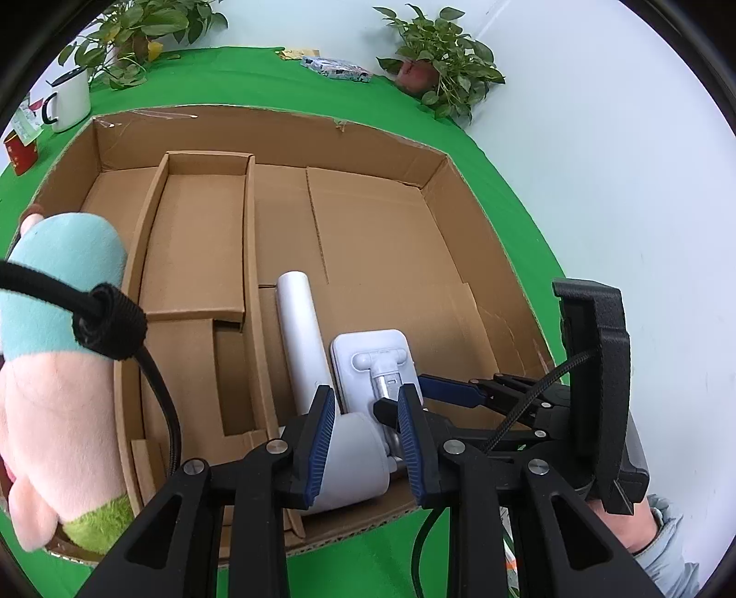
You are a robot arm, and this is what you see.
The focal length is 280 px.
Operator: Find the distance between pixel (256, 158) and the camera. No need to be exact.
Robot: Pixel (256, 158) sits about 26 cm away.
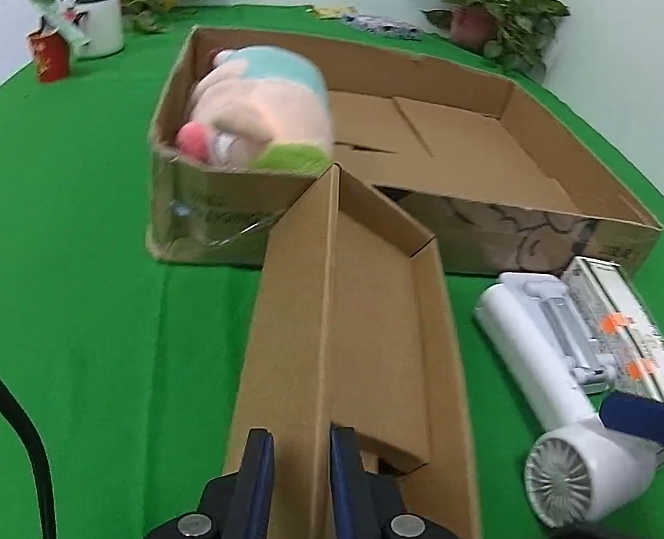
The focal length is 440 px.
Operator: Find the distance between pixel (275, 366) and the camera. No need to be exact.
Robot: Pixel (275, 366) sits about 16 cm away.
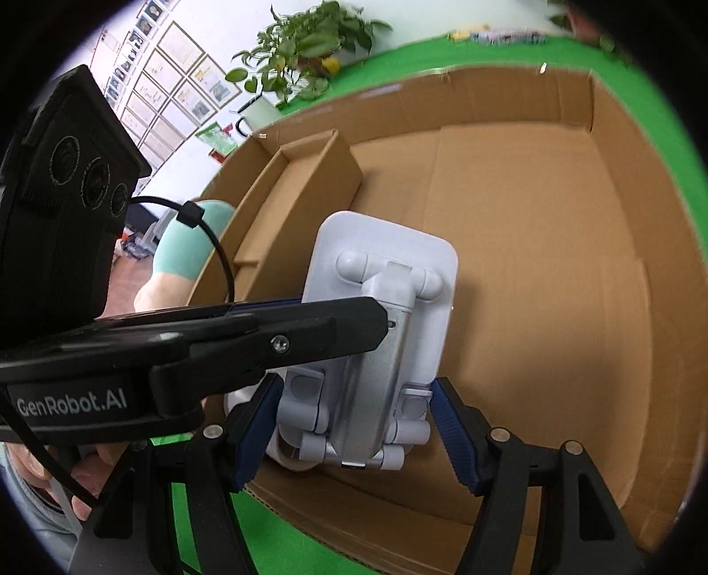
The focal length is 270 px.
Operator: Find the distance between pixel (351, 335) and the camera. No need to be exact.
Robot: Pixel (351, 335) sits about 8 cm away.
